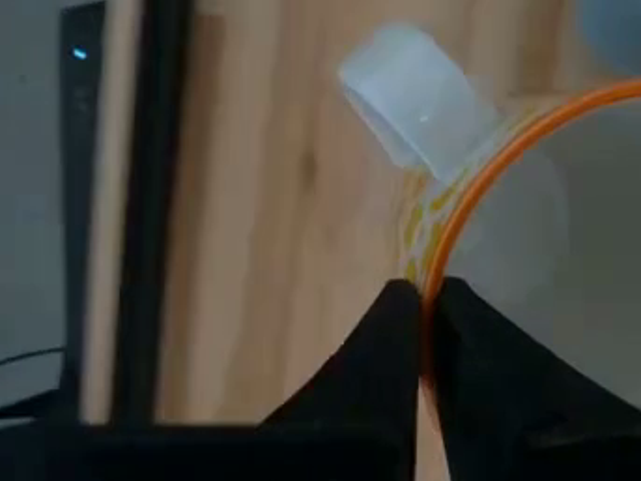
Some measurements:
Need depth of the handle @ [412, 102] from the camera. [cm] 10.9cm
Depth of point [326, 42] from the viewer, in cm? 28.3cm
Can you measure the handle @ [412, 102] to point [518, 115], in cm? 1.9cm
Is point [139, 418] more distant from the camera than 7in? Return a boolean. true
